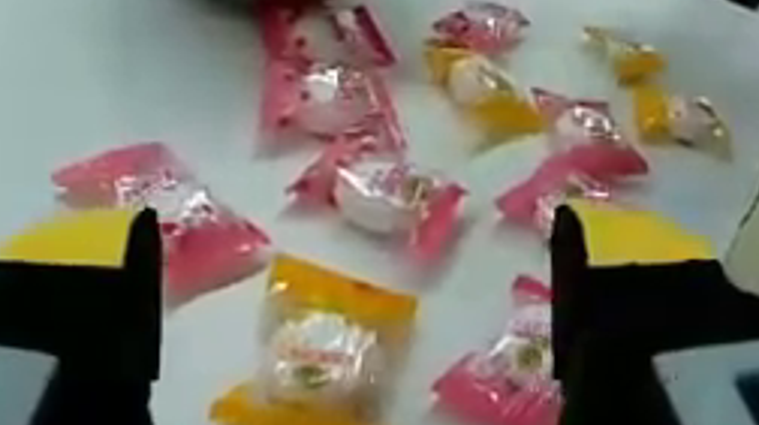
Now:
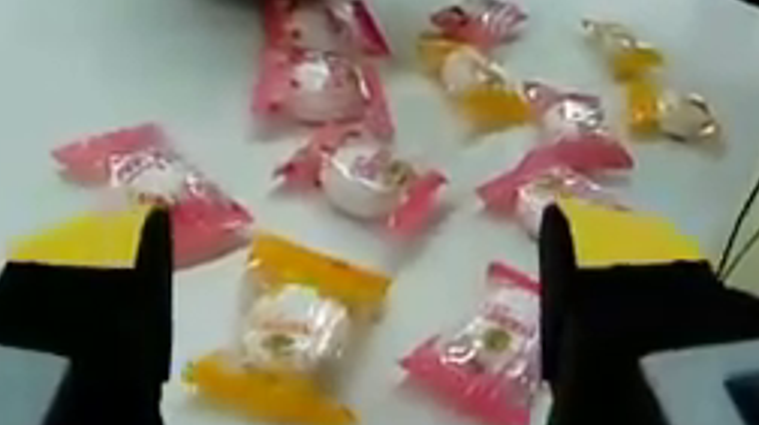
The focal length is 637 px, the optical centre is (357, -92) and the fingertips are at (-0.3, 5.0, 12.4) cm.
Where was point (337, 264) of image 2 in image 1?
[360, 285]
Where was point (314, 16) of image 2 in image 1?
[318, 24]
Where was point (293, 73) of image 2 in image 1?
[302, 85]
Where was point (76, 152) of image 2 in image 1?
[77, 173]
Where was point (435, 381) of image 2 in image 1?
[468, 404]
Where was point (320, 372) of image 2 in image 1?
[354, 402]
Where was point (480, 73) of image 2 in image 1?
[488, 81]
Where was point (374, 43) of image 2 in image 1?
[379, 51]
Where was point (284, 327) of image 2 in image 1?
[313, 356]
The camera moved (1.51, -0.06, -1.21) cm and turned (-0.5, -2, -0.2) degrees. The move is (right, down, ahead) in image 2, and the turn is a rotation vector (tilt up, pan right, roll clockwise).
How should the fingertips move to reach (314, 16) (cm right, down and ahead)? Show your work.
Match in image 1: (318, 24)
Lens distortion: small
With the camera's turn undone = (318, 24) rotated by (0.5, 2, 0.2) degrees = (340, 18)
Disparity in x = 340 - 314 = 26 px
Pixels from centre = 340 - 357 = -17 px
Depth = (focal length * move right - pixels from centre * move ahead) / disparity = (637 * 1.51 - (-17) * (-1.21)) / 26 = (961.87 - 20.57) / 26 = 941.3 / 26 = 36.2 cm
Right of the camera = (x - centre x) * depth / focal length = (314 - 357) * 36.2 / 637 = -2.4 cm
Down from the camera = (y - centre y) * depth / focal length = (16 - (-92)) * 36.2 / 637 = 6.1 cm
From the fingertips = (right, down, depth) - fingertips = (-2.4, 6.1, 36.2) - (-0.3, 5.0, 12.4) = (-2.1, 1.1, 23.8) cm
Between the fingers? no
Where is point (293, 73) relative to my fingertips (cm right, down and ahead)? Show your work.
Match in image 1: (302, 85)
Lens distortion: small
With the camera's turn undone = (302, 85) rotated by (0.5, 2, 0.2) degrees = (324, 78)
Disparity in x = 324 - 293 = 31 px
Pixels from centre = 324 - 357 = -33 px
Depth = (focal length * move right - pixels from centre * move ahead) / disparity = (637 * 1.51 - (-33) * (-1.21)) / 31 = (961.87 - 39.93) / 31 = 921.94 / 31 = 29.7 cm
Right of the camera ~ -3.1 cm
Down from the camera ~ 7.9 cm
From the fingertips = (right, down, depth) - fingertips = (-3.1, 7.9, 29.7) - (-0.3, 5.0, 12.4) = (-2.8, 2.9, 17.3) cm
Between the fingers? no
